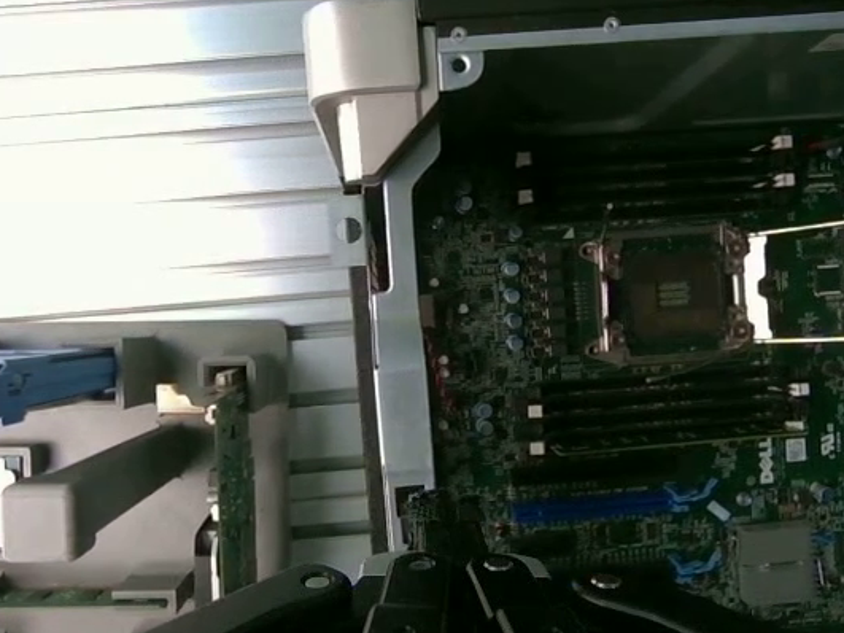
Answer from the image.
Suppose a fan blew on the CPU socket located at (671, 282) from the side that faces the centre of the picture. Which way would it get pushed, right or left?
right
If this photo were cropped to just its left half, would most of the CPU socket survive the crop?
no
